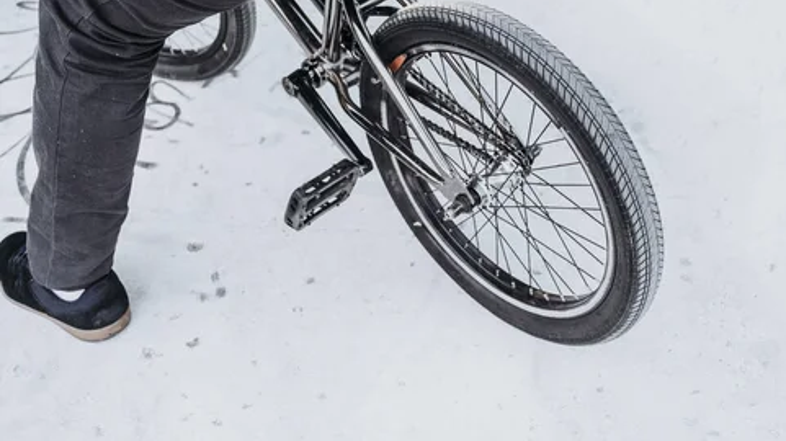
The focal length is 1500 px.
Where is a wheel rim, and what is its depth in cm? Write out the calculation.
Pixel: (517, 213)
Edges: (432, 46), (582, 314)
Size in the image = √((582 - 432)² + (314 - 46)²) = 307 px
True size ≈ 43.3 cm
Distance from the camera = focal length × true size / size in the image = 1500 × 43.3 / 307 = 211.6 cm
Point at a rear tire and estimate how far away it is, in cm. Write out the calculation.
Pixel: (580, 133)
Edges: (420, 5), (636, 322)
Size in the image = √((636 - 420)² + (322 - 5)²) = 384 px
True size ≈ 45.3 cm
Distance from the camera = focal length × true size / size in the image = 1500 × 45.3 / 384 = 177.0 cm
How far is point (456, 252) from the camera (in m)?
2.056
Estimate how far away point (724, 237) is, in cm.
210.6
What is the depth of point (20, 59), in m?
2.313
